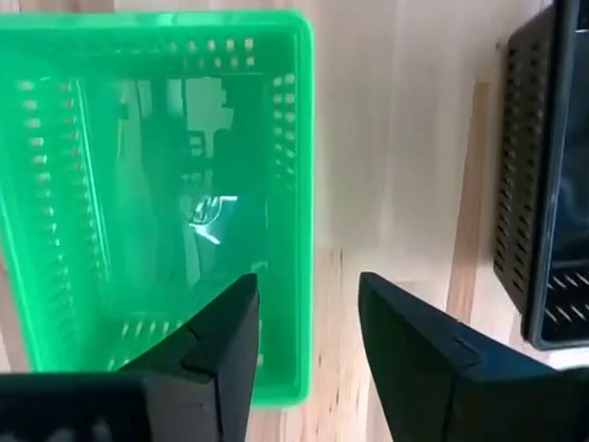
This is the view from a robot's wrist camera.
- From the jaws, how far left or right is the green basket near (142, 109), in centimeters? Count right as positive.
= -7.6
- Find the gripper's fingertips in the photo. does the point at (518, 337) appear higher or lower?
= lower
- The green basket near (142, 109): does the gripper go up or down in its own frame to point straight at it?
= up
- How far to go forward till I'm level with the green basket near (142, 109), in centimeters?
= 11.0
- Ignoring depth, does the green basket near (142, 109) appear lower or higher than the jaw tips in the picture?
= higher
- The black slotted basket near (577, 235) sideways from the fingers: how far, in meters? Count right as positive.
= 0.165
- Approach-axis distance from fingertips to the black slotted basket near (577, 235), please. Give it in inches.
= 4.6
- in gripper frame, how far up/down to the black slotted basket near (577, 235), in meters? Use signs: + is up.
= -0.031
